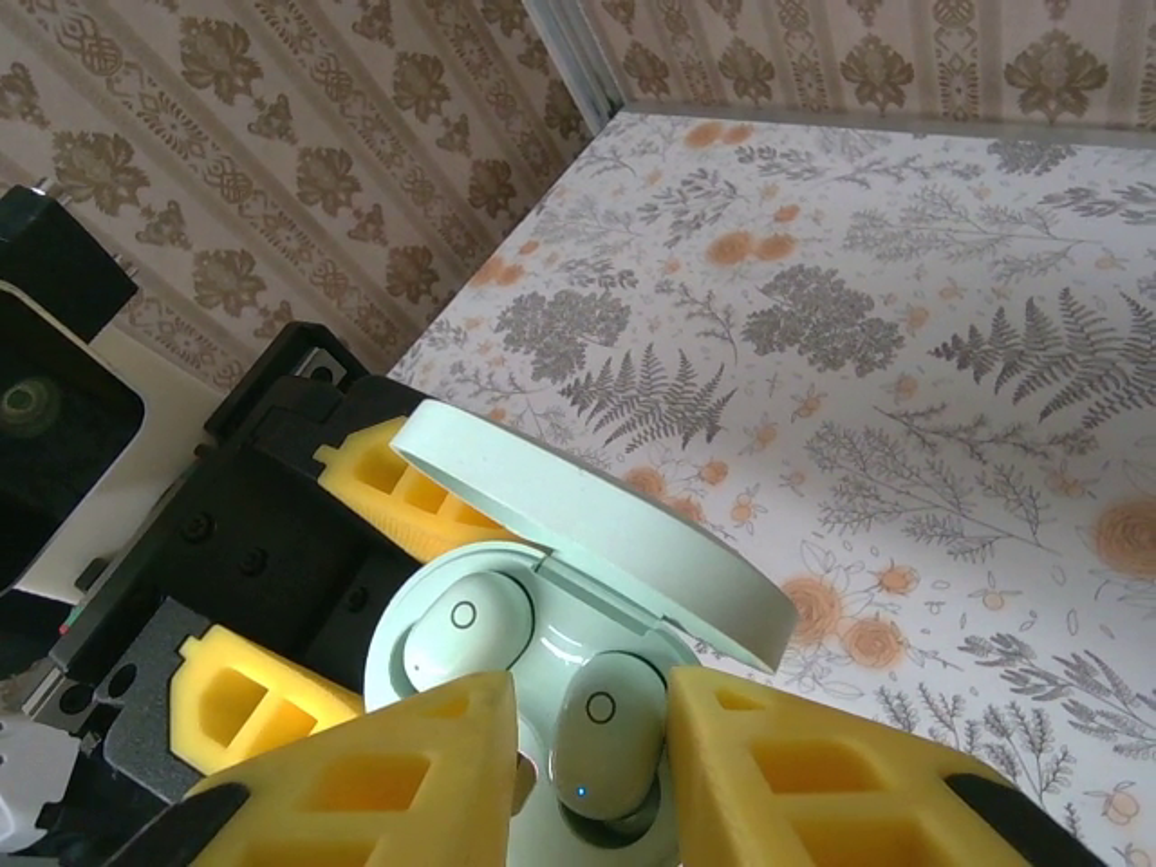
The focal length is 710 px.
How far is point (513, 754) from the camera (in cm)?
9.1
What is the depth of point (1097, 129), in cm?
51.1
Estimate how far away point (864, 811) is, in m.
0.06
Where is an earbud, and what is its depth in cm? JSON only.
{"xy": [479, 624], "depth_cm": 10.3}
